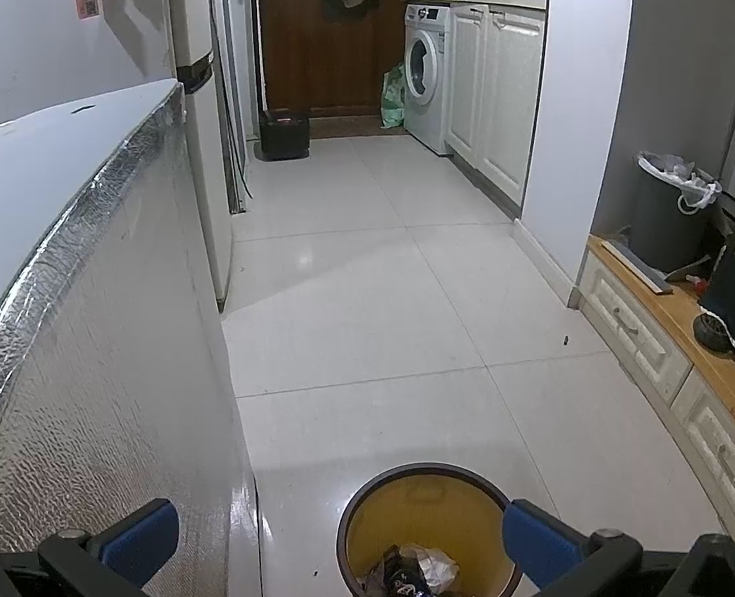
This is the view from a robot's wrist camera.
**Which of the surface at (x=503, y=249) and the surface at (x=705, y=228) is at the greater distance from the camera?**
The surface at (x=503, y=249)

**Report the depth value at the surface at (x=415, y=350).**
Around 4.2 feet

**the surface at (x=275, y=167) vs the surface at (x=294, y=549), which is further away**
The surface at (x=275, y=167)

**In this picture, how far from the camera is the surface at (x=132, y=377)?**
Around 0.9 feet

